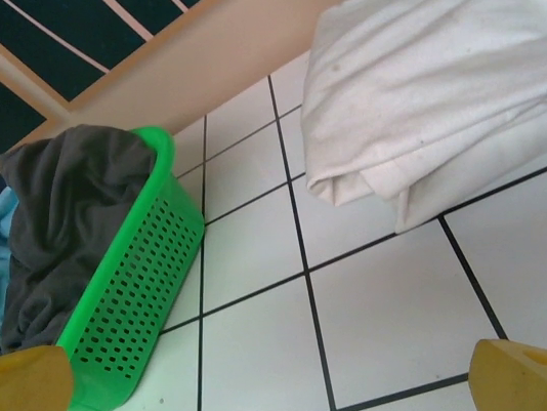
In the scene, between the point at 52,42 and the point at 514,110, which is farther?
the point at 52,42

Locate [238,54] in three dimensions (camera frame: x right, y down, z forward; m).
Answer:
(-0.044, -0.185, 0.500)

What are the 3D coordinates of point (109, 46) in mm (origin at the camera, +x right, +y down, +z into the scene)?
(-196, -189, 478)

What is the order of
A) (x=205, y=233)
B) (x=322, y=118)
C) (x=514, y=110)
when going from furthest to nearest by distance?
(x=205, y=233), (x=322, y=118), (x=514, y=110)

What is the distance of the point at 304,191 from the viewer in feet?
1.15

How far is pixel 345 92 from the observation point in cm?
29.5

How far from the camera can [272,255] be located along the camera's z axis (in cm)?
32.7

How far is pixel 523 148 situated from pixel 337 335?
15.9 cm

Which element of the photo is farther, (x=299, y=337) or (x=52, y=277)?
(x=52, y=277)

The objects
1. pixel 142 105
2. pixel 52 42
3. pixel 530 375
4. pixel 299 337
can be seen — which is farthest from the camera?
pixel 142 105

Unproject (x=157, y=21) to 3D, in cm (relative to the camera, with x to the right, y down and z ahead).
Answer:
(-13.4, -21.2, 46.4)

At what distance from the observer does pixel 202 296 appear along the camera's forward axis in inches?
13.51

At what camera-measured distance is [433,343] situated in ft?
0.73

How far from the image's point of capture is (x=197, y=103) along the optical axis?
539 mm

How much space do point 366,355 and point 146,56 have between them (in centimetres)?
42.4

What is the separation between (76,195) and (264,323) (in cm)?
19.0

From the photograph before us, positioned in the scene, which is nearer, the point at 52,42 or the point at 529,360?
the point at 529,360

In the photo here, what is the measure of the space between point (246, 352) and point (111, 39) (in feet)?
1.29

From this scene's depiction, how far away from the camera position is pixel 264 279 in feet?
1.04

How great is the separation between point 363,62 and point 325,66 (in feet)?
0.12

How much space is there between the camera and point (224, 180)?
426 millimetres

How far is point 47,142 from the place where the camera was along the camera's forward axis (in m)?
0.36

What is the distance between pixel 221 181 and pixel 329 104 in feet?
0.55
